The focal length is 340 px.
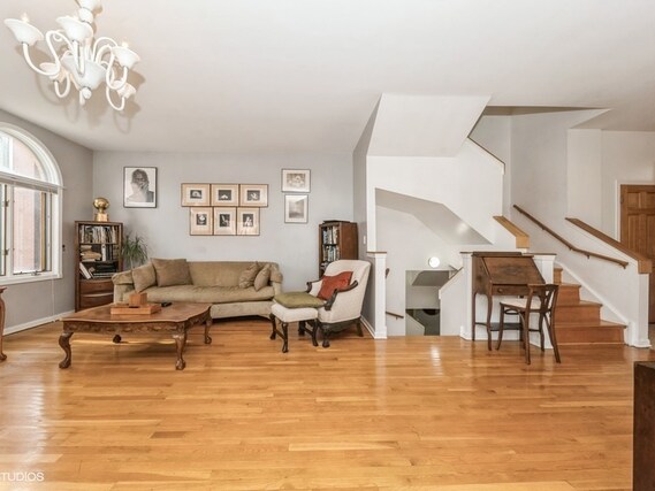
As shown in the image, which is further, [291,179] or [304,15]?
[291,179]

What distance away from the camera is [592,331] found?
4075 mm

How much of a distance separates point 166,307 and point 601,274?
5318 millimetres

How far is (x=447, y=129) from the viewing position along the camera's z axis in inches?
168

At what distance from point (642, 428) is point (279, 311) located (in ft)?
10.7

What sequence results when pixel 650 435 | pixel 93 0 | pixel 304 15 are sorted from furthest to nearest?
pixel 304 15 → pixel 93 0 → pixel 650 435

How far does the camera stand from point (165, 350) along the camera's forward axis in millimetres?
3613

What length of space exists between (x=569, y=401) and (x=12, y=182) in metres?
6.41

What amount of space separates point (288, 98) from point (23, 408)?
11.7ft

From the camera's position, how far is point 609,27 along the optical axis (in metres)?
2.63

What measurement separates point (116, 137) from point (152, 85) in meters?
2.15

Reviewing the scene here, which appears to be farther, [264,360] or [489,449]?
[264,360]

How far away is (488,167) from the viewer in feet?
16.0

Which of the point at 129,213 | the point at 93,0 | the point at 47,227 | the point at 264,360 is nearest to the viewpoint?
the point at 93,0

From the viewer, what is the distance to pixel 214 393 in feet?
8.46

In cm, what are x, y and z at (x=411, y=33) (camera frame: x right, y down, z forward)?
(64, -162, 261)

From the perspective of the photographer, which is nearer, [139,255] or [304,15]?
[304,15]

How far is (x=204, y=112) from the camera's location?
4.09 meters

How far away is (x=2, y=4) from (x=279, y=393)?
11.1ft

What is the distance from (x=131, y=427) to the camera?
2.08 metres

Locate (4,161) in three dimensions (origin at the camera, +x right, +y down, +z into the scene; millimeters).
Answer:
(-4167, -1082, 4144)

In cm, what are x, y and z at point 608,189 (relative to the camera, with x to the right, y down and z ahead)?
(425, -86, 531)

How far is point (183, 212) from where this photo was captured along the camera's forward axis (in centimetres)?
582
